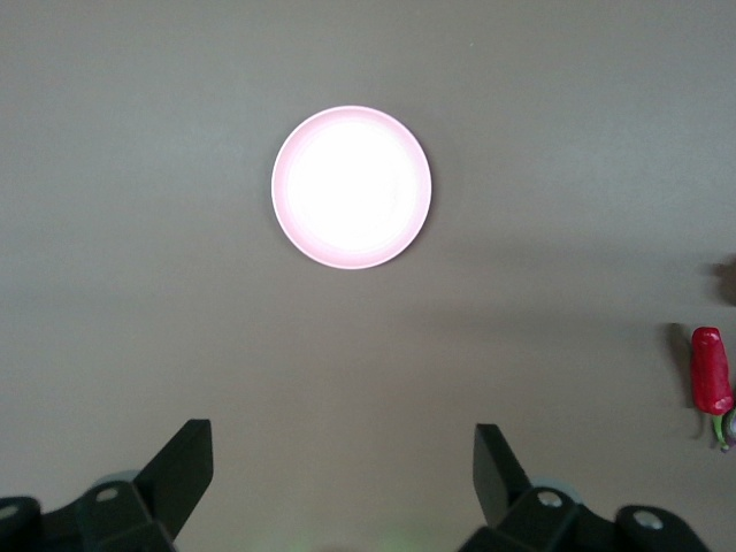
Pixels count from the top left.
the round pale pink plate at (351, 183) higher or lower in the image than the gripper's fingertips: higher
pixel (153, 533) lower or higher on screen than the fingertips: lower
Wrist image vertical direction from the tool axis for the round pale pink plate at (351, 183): up
